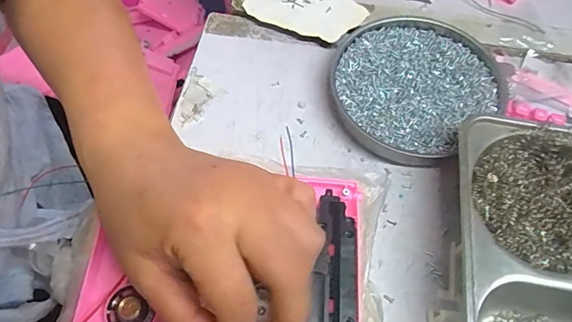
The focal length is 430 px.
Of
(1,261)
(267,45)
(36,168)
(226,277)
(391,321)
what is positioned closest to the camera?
(226,277)

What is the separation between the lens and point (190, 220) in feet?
0.597

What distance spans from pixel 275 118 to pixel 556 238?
0.211 meters

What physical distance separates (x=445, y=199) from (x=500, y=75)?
11.8 cm

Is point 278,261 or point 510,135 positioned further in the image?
point 510,135

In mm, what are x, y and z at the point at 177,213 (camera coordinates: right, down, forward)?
(-48, 23, 185)

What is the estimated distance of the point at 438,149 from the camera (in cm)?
33.2

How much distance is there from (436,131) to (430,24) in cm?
10.3

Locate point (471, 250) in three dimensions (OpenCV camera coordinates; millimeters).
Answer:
(116, 56, 273)

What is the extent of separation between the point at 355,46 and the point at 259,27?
3.68 inches

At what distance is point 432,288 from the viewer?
0.298 meters

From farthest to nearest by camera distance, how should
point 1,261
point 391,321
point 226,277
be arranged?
point 391,321
point 1,261
point 226,277

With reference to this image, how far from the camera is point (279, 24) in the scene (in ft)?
1.299

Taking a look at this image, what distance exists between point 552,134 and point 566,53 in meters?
0.131

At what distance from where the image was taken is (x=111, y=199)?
21.0 centimetres

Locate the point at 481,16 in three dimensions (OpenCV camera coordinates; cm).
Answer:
(18.2, -13.5, 41.2)

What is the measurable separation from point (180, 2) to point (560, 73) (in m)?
0.967

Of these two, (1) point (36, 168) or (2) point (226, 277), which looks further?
(1) point (36, 168)

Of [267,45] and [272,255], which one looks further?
[267,45]

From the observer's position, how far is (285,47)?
0.397 m

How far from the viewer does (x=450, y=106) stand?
0.355 m

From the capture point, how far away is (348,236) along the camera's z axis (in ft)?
0.844

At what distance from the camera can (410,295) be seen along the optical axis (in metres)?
0.296
